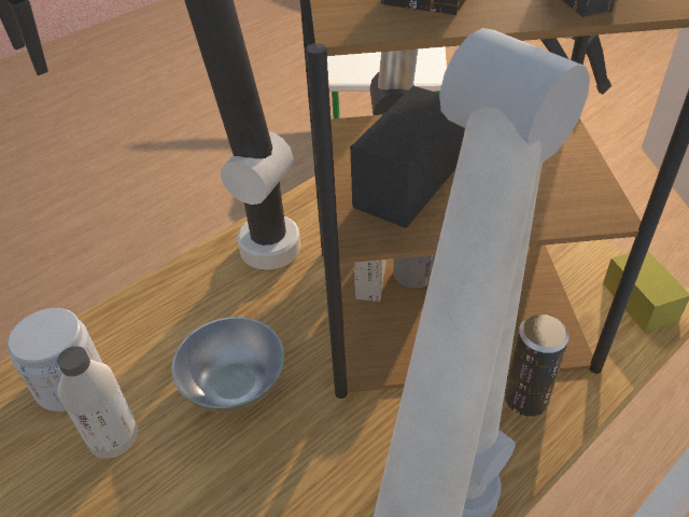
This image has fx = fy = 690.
The z-distance from the camera to point [107, 436] is 31 inches.
Along the optical axis, point [285, 374] is offset behind the can at [535, 364] by 5 inches.
Relative to the camera, the block at [649, 293] sits at a depth of 35 inches.
